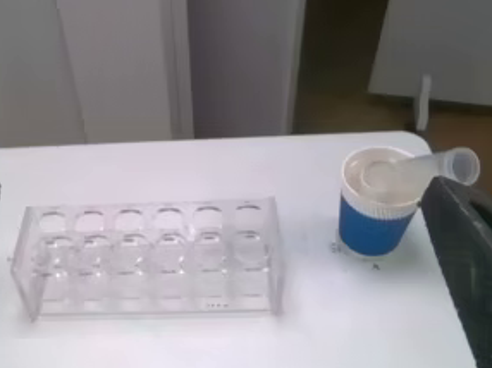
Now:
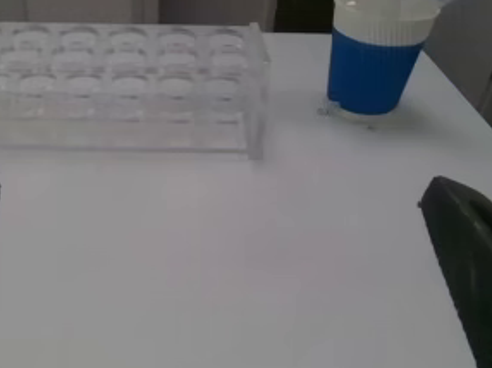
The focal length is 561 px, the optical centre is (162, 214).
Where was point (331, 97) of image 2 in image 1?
[341, 239]
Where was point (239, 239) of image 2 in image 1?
out of view
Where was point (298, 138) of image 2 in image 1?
[312, 283]
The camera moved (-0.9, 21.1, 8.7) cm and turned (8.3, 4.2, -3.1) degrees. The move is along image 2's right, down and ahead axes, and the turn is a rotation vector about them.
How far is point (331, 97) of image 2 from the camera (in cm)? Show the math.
In image 1: (341, 239)
Lens distortion: small
With the camera's turn undone = (341, 239) rotated by (-8.3, -4.2, 3.1) degrees = (296, 329)
Disparity in y = 329 - 97 = 232 px
Pixels from centre = 329 - 214 = 115 px
Depth = (focal length · move down - pixels from centre · move ahead) / disparity = (561 · 21.1 - 115 · 8.7) / 232 = (11837.1 - 1000.5) / 232 = 10836.6 / 232 = 46.7 cm
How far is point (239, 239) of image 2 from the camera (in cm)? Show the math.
In image 1: out of view, so can't triangulate
Estimated depth ≈ 35.0 cm
